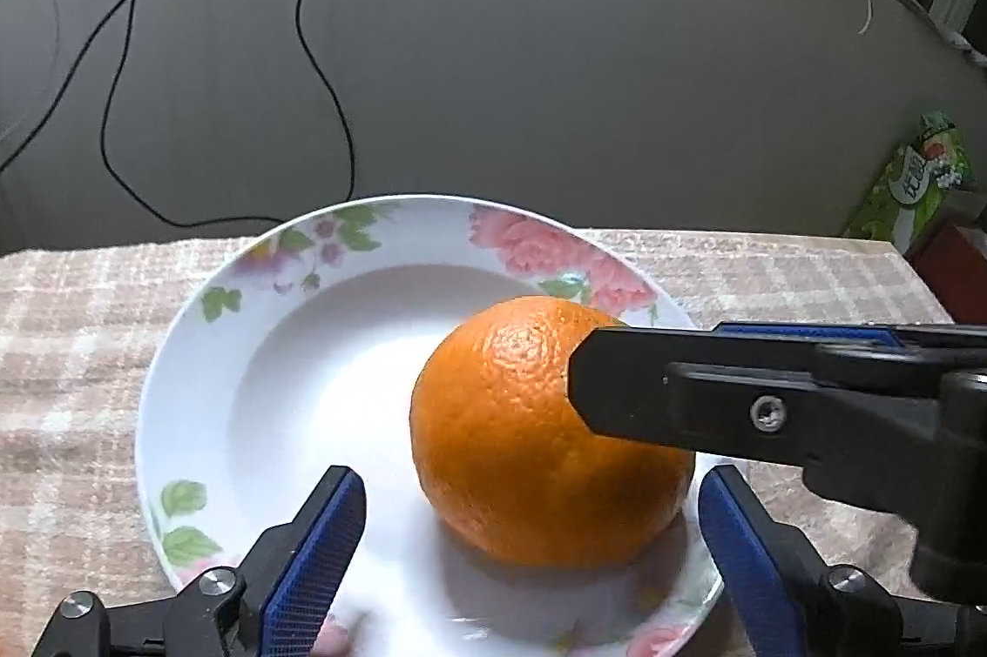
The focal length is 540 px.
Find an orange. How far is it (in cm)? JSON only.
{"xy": [533, 439], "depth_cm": 10.7}
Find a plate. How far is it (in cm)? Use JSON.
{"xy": [212, 379], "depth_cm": 14.1}
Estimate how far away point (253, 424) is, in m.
0.145
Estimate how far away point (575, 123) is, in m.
0.516
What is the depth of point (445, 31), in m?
0.408
